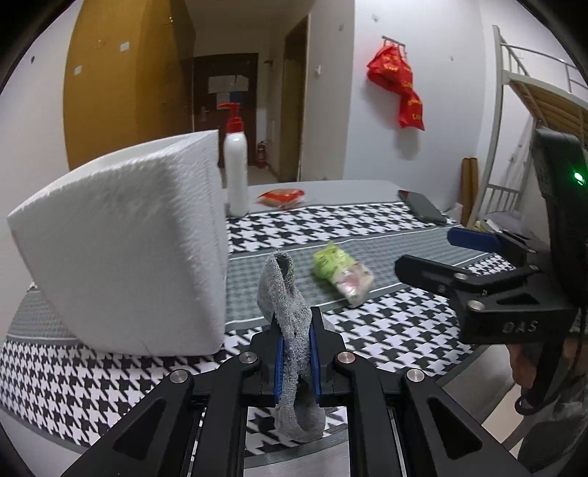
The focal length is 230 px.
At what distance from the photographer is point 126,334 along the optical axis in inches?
5.47

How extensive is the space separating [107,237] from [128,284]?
35 mm

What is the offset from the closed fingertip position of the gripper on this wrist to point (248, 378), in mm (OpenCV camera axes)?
(-17, 9, -60)

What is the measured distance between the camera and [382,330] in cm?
20.4

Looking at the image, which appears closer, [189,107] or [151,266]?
[151,266]

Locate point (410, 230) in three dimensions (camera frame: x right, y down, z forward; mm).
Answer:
(211, -45, 377)

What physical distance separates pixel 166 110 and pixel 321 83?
4.428 feet

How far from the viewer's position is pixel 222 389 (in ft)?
0.196

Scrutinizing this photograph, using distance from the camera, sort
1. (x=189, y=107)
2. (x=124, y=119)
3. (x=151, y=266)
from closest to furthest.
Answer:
1. (x=151, y=266)
2. (x=124, y=119)
3. (x=189, y=107)

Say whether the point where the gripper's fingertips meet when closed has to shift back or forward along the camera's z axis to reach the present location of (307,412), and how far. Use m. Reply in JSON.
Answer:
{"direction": "back", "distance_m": 0.040}

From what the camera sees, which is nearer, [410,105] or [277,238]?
[277,238]

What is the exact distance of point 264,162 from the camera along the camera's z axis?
350.6 centimetres

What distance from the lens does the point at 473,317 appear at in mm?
69

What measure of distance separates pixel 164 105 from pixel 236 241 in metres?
1.944

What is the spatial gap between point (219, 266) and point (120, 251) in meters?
0.104

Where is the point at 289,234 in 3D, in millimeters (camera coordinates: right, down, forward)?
(-10, -32, 344)

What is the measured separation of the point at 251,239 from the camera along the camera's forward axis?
13.03 inches

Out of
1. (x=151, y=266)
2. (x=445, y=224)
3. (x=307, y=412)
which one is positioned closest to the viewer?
(x=307, y=412)

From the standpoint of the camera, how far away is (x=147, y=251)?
0.105m

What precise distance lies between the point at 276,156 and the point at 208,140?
117.25 inches

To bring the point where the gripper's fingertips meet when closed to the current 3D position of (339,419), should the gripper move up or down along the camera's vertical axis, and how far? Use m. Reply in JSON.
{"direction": "down", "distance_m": 0.087}

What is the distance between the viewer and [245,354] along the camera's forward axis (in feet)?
0.261

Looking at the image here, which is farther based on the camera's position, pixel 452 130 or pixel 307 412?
pixel 452 130

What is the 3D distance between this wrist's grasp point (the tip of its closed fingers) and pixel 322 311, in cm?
10.0

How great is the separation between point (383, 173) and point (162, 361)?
1643mm

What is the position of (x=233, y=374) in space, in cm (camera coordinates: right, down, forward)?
(-2.1, 4.1, 6.8)

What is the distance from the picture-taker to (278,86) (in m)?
2.359
